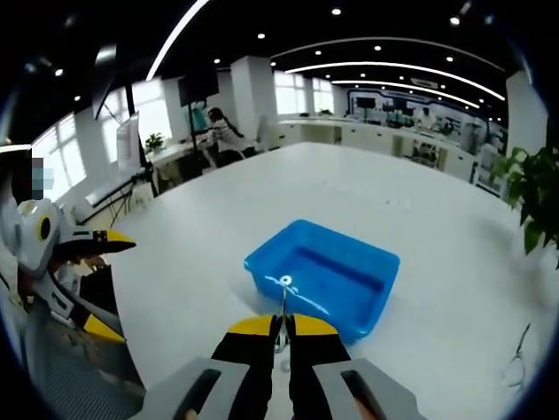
Taking depth into account, what's the distance between the spot at (271, 326) and the spot at (286, 213)?
[A] 0.55 m [B] 0.33 m
Answer: B
Does the camera see the blue container at pixel (323, 273) at a greater distance than the spot at (373, 149)?
[A] Yes [B] No
Answer: B
between the spot at (306, 109) and the spot at (421, 148) which is further from camera
[A] the spot at (421, 148) [B] the spot at (306, 109)
Answer: B
What is the distance between the camera and the spot at (149, 164)?
[A] 0.39 m [B] 0.69 m
Answer: B
With the spot at (286, 213) as zero, what's the depth of the spot at (373, 95)?
[A] 4.22 m [B] 8.90 m
Answer: A
Tell me the distance from the viewpoint to the spot at (271, 326).
[A] 0.05 m [B] 0.08 m
Answer: B
how far apart the spot at (373, 95) and the blue container at pixel (323, 273)
[A] 3.03 m [B] 6.50 m [C] 0.66 m [D] 1.41 m
Answer: B
Measure the straight-line distance from the spot at (421, 148) to the spot at (306, 109).
[A] 3.82 m [B] 1.86 m
Answer: A
